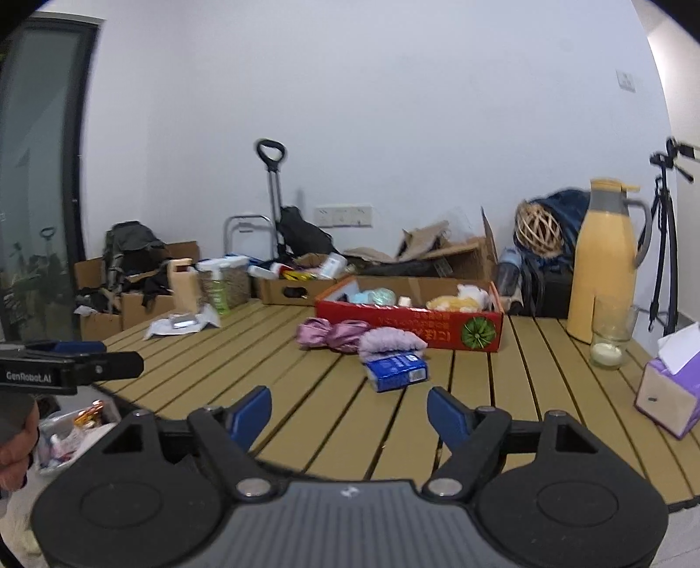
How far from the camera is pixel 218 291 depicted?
78.6 cm

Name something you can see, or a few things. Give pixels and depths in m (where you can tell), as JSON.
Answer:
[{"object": "candle", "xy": [610, 334], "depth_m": 0.395}, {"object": "yellow plush toy", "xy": [451, 303]}, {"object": "red cardboard box", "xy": [411, 326], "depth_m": 0.540}, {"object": "yellow thermos", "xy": [606, 262], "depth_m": 0.444}, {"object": "purple tissue box", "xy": [670, 389]}, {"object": "blue tissue pack", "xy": [396, 372], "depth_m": 0.428}]

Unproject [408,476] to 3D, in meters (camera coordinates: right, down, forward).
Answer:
(0.054, 0.151, 0.276)

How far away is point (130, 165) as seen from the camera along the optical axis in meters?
1.587

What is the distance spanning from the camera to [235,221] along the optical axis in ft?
4.996

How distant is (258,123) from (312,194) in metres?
0.476

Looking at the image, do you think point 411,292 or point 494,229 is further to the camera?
point 494,229

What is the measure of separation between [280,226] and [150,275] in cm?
76.0

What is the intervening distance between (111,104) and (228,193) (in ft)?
3.856

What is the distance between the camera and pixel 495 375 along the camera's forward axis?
0.439m

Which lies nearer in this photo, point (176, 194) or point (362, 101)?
point (362, 101)

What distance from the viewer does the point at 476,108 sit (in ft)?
3.341

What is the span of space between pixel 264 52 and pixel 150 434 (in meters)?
1.784

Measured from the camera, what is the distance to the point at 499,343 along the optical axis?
1.654 feet

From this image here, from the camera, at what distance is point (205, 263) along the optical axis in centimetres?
80.5

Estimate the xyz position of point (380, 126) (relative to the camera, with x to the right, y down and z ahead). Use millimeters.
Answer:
(120, -778, 1168)

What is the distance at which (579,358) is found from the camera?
458 millimetres

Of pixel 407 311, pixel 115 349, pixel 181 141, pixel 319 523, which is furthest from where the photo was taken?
pixel 181 141
